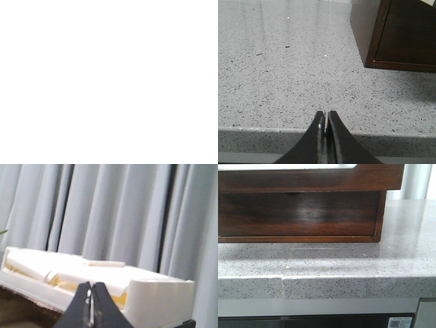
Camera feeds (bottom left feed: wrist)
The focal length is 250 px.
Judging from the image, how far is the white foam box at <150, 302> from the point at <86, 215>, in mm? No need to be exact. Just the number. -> 754
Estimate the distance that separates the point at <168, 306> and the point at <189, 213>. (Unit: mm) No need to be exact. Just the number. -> 481
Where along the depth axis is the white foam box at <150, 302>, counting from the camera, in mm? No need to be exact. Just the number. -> 349
